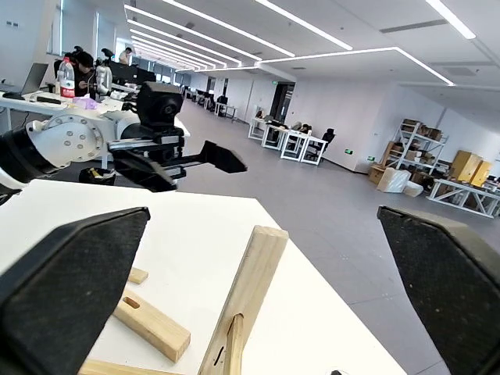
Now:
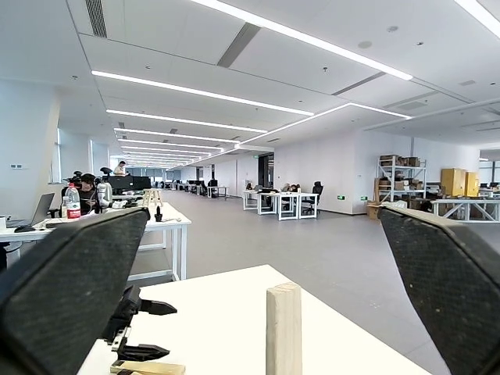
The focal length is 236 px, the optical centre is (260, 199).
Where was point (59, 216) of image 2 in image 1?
[52, 92]
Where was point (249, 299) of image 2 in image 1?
[228, 226]
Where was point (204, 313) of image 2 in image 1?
[181, 228]
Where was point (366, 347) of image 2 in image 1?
[324, 295]
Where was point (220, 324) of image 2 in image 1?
[194, 242]
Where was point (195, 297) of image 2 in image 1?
[176, 211]
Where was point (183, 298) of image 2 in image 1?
[164, 208]
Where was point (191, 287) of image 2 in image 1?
[174, 200]
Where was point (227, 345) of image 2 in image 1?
[196, 262]
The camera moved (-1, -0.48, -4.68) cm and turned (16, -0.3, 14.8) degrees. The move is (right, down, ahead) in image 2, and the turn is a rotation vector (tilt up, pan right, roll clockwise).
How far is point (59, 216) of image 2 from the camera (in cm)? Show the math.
In image 1: (52, 92)
Lens distortion: small
With the camera's turn undone = (52, 92) rotated by (-16, 0.3, -14.8) degrees = (54, 215)
Shift in x = 54 - 59 = -5 px, too small to triangulate
Estimated depth ≈ 190.3 cm
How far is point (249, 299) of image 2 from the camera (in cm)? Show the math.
In image 1: (228, 226)
Lens distortion: small
With the camera's turn undone = (228, 226) rotated by (-16, 0.3, -14.8) degrees = (244, 304)
Shift in x = 244 - 249 = -5 px, too small to triangulate
Estimated depth ≈ 70.1 cm
